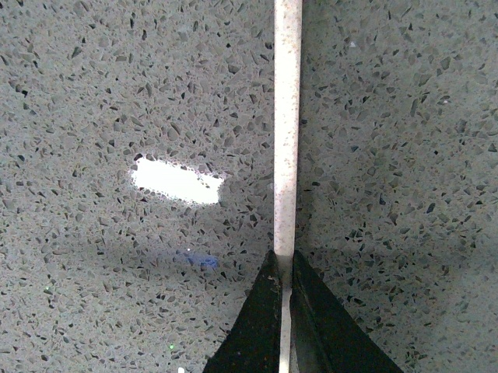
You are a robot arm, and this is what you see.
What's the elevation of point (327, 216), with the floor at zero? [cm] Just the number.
0.0
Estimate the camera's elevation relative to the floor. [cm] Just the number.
9.8
